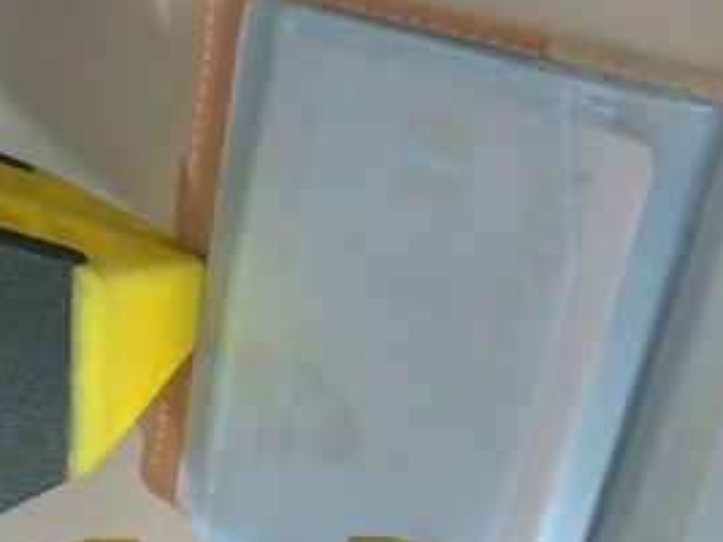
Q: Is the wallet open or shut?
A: Open
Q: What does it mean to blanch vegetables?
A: Boil them briefly, then cool them quickly
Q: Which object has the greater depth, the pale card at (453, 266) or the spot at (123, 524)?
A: I'd go with the spot at (123, 524).
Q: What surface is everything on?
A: Everything is on a plain, pale beige or greyish surface.
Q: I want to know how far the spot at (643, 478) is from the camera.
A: Around 144mm.
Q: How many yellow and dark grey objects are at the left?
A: There is one at the left.
